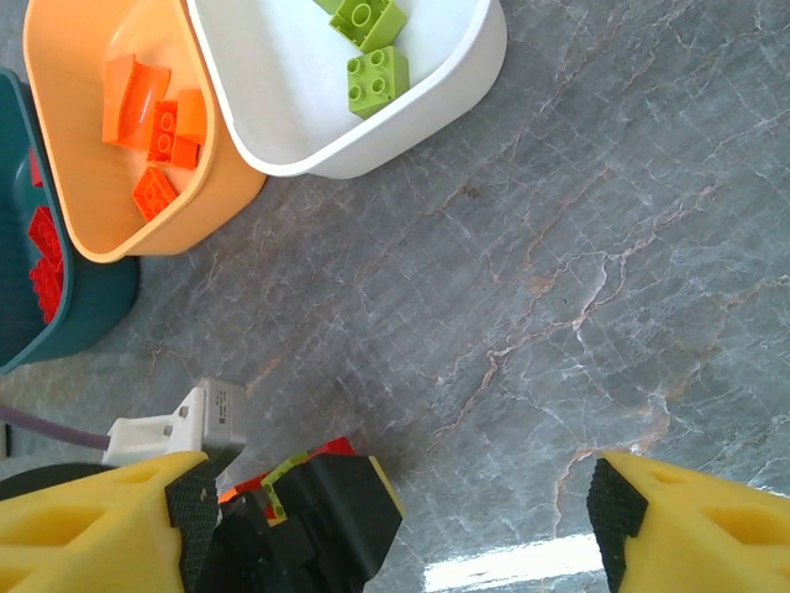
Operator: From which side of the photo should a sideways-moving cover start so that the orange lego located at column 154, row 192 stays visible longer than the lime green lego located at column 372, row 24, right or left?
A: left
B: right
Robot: B: right
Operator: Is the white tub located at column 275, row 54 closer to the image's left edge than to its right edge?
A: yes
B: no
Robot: A: yes
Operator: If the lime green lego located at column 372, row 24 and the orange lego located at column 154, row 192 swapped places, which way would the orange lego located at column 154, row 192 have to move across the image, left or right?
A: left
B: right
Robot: B: right
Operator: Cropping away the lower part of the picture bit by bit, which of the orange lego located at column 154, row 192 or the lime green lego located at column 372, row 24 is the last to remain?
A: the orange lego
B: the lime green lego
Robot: B: the lime green lego
